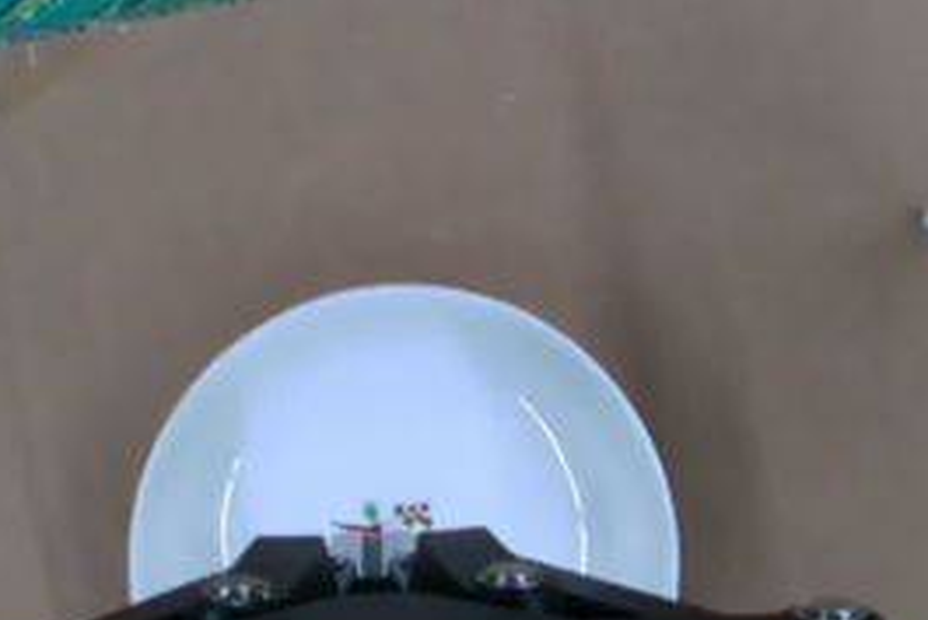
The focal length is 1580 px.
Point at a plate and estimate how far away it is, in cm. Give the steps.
Location: (400, 415)
Opposite edges: (154, 442), (648, 438)
Size in the image = √((648 − 154)² + (442 − 438)²) = 494 px
Real size ≈ 9.4 cm
Depth = focal length × real size ÷ size in the image = 1580 × 9.4 ÷ 494 = 30.1 cm
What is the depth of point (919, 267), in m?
0.316
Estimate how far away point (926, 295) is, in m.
0.316
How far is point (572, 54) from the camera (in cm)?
31.7
